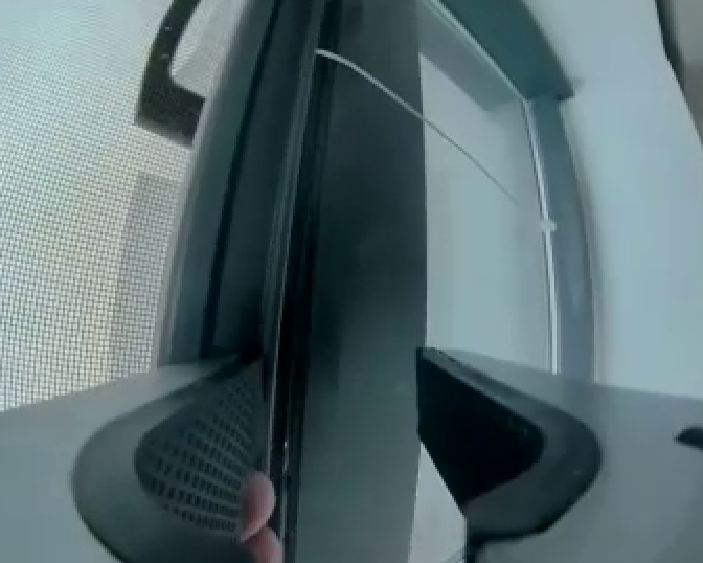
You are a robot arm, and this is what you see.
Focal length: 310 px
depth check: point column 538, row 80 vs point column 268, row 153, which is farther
point column 538, row 80

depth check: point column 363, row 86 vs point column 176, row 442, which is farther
point column 363, row 86

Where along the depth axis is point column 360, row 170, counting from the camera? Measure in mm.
about 116 mm

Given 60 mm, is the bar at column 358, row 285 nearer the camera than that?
nope

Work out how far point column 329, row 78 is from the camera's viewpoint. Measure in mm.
about 105 mm

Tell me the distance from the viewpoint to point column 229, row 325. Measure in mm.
about 98 mm

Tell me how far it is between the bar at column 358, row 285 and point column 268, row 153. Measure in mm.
about 58 mm

